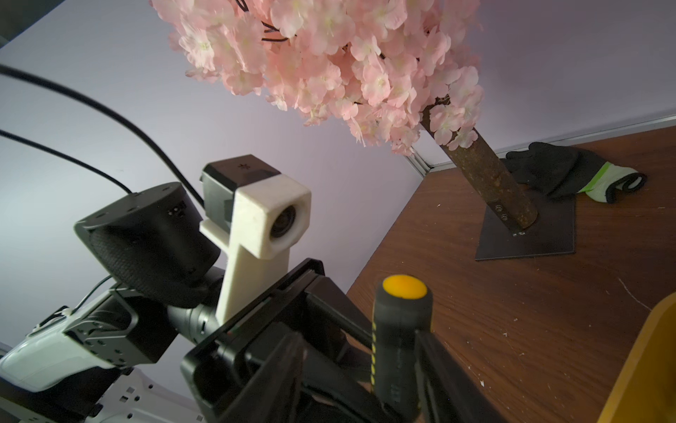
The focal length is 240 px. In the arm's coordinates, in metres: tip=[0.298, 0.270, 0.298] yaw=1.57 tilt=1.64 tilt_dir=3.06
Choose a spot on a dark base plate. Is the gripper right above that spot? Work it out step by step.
Dark base plate: at (548, 238)
Where the gripper would land: (382, 372)
Error right in the image ≈ 0.148 m
Error up in the image ≈ 0.253 m
Image right, in the arm's axes = (cos(yaw), sin(yaw)) = (cos(1.57), sin(1.57)) = (0.001, 1.000)
Image up, in the arm's axes = (-sin(yaw), cos(yaw)) = (-1.000, 0.001)
Move = error right · image right + error up · image up = 0.148 · (0.001, 1.000) + 0.253 · (-1.000, 0.001) = (-0.253, 0.148) m
New position = tip + move = (0.298, 0.270) + (-0.253, 0.148) = (0.045, 0.418) m
Length of the move = √((-0.253)² + 0.148²) = 0.293 m
Lined up (within 0.02 m)? 0.293 ≥ 0.02, so no
